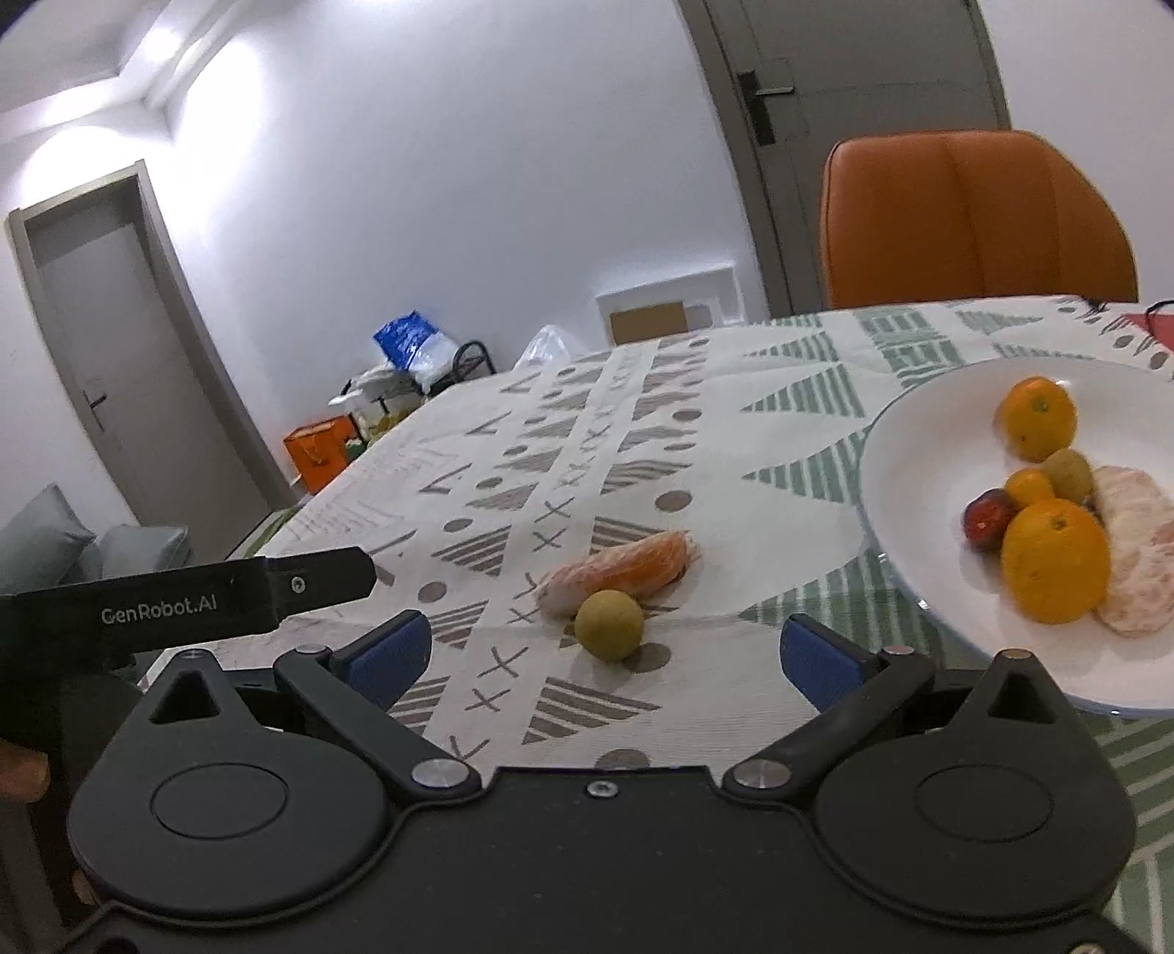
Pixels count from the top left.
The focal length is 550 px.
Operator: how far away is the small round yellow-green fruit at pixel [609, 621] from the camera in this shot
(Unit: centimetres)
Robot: 19.3 cm
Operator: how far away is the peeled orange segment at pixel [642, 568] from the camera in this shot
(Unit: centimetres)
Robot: 21.6 cm
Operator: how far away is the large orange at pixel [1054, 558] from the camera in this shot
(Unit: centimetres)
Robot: 12.3 cm
